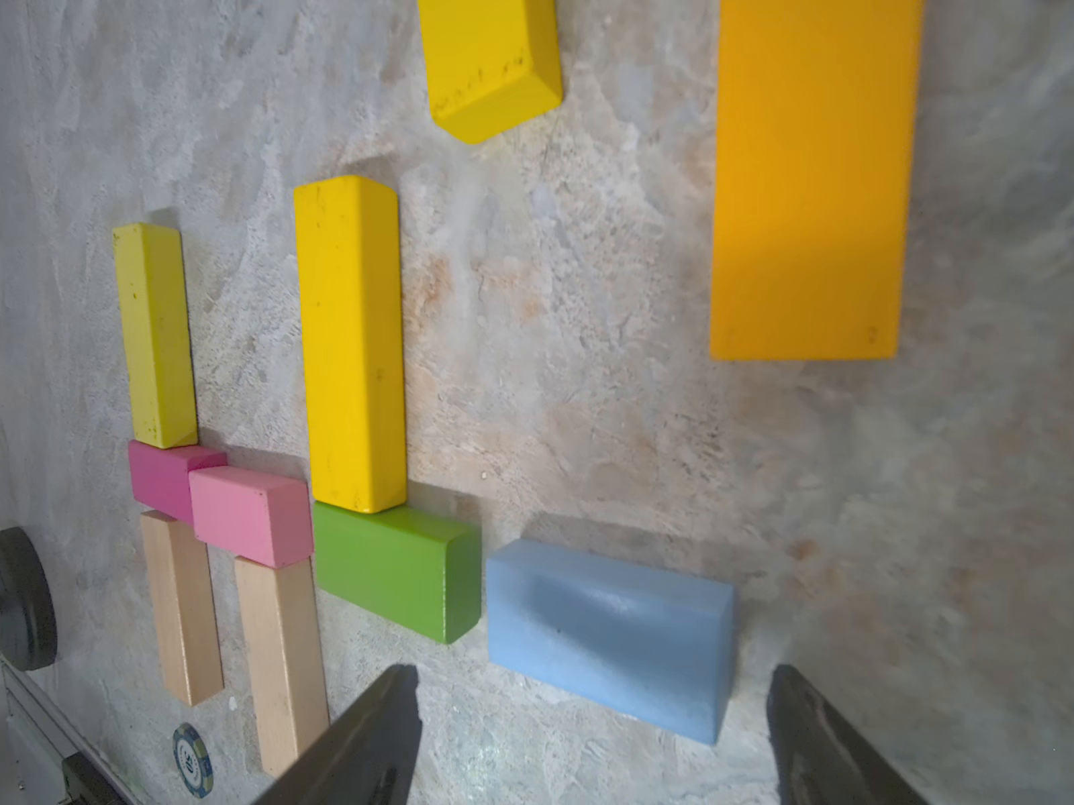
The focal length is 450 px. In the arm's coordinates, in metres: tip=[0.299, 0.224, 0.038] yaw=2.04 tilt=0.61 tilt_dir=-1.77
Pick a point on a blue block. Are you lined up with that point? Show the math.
Blue block: pixel (607, 638)
Where the gripper would land if it went straight down: (610, 660)
Gap right in the image ≈ -0.001 m
Gap up in the image ≈ 0.005 m
Image right, in the arm's axes = (cos(yaw), sin(yaw)) = (cos(2.04), sin(2.04)) = (-0.452, 0.892)
Image up, in the arm's axes = (-sin(yaw), cos(yaw)) = (-0.892, -0.452)
Move = gap right * image right + gap up * image up = -0.001 * (-0.452, 0.892) + 0.005 * (-0.892, -0.452) = (-0.004, -0.003) m
Goal = tip + move = (0.299, 0.224) + (-0.004, -0.003) = (0.295, 0.221) m
Length of the move = sqrt((-0.004)^2 + (-0.003)^2) = 0.005 m
Lined up (within 0.02 m)? 0.005 < 0.02, so yes
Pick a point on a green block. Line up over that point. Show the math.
Green block: pixel (394, 575)
Where the gripper would land if it went straight down: (610, 660)
Gap right in the image ≈ -0.072 m
Gap up in the image ≈ 0.004 m
Image right, in the arm's axes = (cos(yaw), sin(yaw)) = (cos(2.04), sin(2.04)) = (-0.452, 0.892)
Image up, in the arm's axes = (-sin(yaw), cos(yaw)) = (-0.892, -0.452)
Move = gap right * image right + gap up * image up = -0.072 * (-0.452, 0.892) + 0.004 * (-0.892, -0.452) = (0.029, -0.066) m
Goal = tip + move = (0.299, 0.224) + (0.029, -0.066) = (0.328, 0.158) m
Length of the move = sqrt(0.029^2 + (-0.066)^2) = 0.072 m
Lined up before the move (within 0.02 m)? 0.072 >= 0.02, so no
